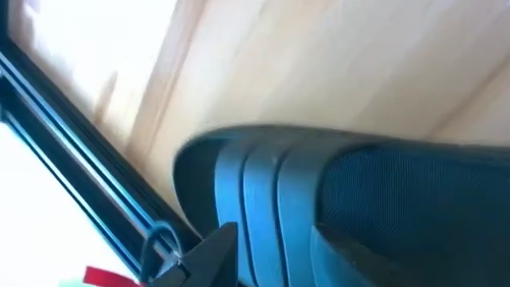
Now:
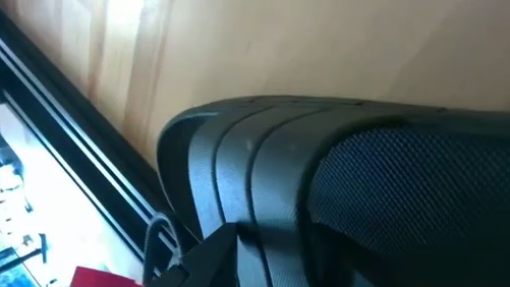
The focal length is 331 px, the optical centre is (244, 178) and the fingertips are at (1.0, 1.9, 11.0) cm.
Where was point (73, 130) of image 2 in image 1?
[81, 152]
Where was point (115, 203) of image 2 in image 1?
[112, 216]
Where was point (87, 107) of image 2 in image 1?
[94, 133]
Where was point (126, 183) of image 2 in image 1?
[129, 198]
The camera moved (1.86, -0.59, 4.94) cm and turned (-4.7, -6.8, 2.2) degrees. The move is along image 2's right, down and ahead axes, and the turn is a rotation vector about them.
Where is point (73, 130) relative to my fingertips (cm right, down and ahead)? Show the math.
Match in image 1: (81, 152)
Lens distortion: small
Corrected for the turn = (81, 152) rotated by (4.7, 6.8, -2.2) degrees = (125, 132)
Parallax in x = 125 - 73 = 52 px
Pixels from centre = 125 - 244 = -119 px
Depth = (focal length × move right - pixels from centre × move ahead) / parallax = (331 × 1.86 - (-119) × 4.94) / 52 = (615.66 - (-587.86)) / 52 = 1203.52 / 52 = 23.1 cm
Right of the camera ≈ -12.1 cm
Down from the camera ≈ -3.4 cm
From the fingertips = (right, down, depth) - fingertips = (-12.1, -3.4, 23.1) - (1.0, 1.9, 11.0) = (-13.1, -5.3, 12.1) cm
If I closed now, would that point be between the fingertips? no
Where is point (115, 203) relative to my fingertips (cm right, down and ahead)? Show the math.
Match in image 1: (112, 216)
Lens distortion: small
Corrected for the turn = (112, 216) rotated by (4.7, 6.8, -2.2) degrees = (157, 192)
Parallax in x = 157 - 115 = 42 px
Pixels from centre = 157 - 244 = -87 px
Depth = (focal length × move right - pixels from centre × move ahead) / parallax = (331 × 1.86 - (-87) × 4.94) / 42 = (615.66 - (-429.78)) / 42 = 1045.44 / 42 = 24.9 cm
Right of the camera = (x - centre x) × depth / focal length = (115 - 244) × 24.9 / 331 = -9.7 cm
Down from the camera = (y - centre y) × depth / focal length = (203 - 178) × 24.9 / 331 = 1.9 cm
From the fingertips = (right, down, depth) - fingertips = (-9.7, 1.9, 24.9) - (1.0, 1.9, 11.0) = (-10.7, 0.0, 13.9) cm
If I closed now, would that point be between the fingertips? no
